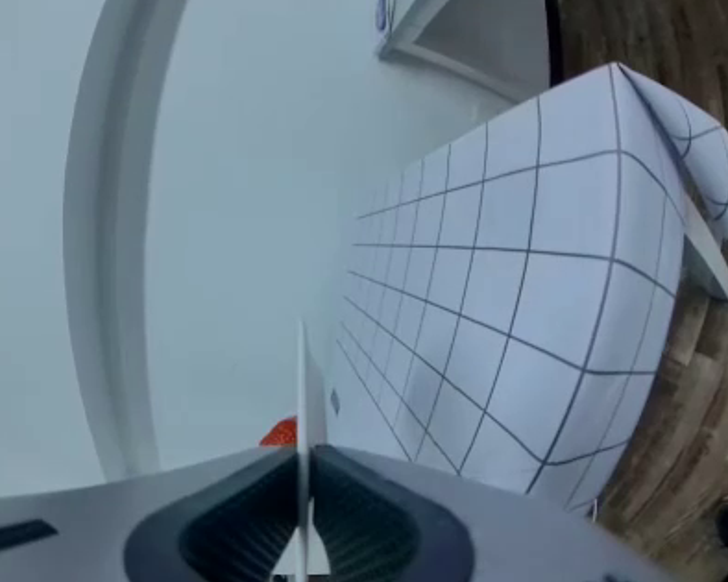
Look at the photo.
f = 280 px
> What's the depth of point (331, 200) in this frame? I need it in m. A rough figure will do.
The distance from the camera to point (331, 200) is 0.71 m.
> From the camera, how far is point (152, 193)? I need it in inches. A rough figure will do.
Looking through the camera, point (152, 193) is about 23 in away.
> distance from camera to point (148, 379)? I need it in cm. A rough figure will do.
The z-distance from the camera to point (148, 379) is 67 cm.
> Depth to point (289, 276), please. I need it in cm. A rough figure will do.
Point (289, 276) is at a depth of 73 cm.
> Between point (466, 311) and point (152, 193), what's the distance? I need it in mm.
The distance of point (466, 311) from point (152, 193) is about 758 mm.
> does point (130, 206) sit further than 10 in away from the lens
Yes.
